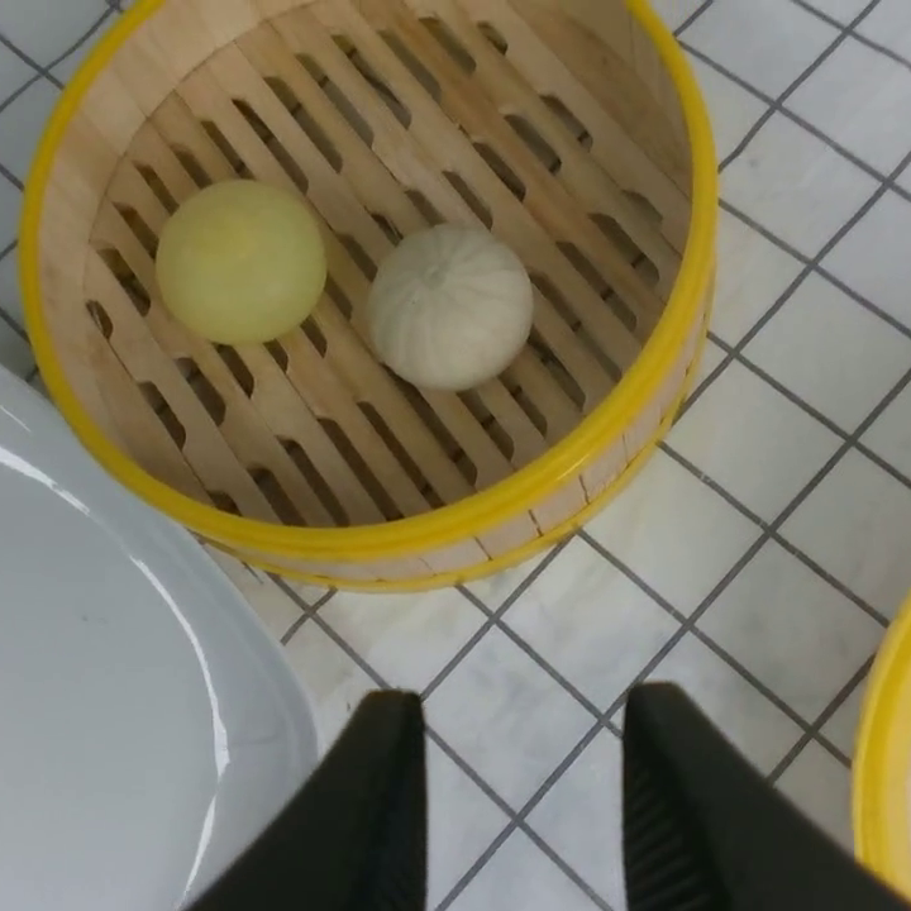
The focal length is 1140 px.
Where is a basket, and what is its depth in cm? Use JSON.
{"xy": [502, 115], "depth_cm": 40.6}
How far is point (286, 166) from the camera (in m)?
0.420
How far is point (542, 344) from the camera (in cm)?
38.1
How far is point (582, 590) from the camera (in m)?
0.378
